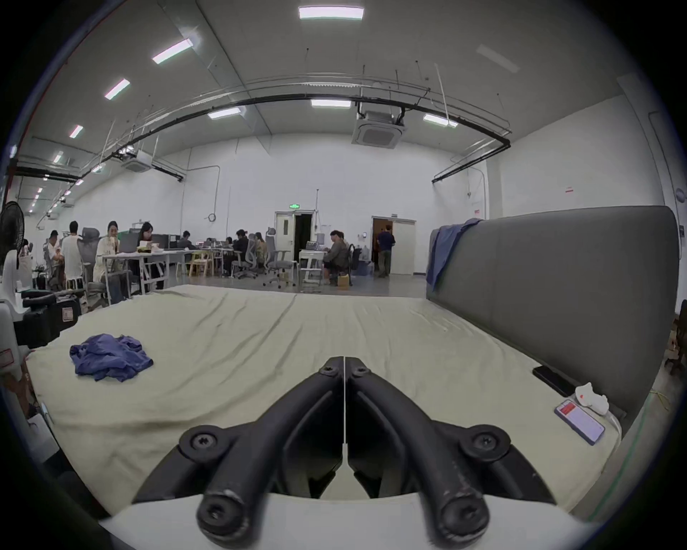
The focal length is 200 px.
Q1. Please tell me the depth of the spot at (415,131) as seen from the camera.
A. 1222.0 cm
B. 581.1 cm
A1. B.

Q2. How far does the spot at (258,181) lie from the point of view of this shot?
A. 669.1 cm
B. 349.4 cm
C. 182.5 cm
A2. A.

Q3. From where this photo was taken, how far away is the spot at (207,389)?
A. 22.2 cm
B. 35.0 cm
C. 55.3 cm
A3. B.

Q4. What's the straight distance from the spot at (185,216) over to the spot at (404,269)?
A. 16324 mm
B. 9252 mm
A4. B.

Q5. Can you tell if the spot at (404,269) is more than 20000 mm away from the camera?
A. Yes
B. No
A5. B.

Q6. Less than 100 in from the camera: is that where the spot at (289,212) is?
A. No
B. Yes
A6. A.

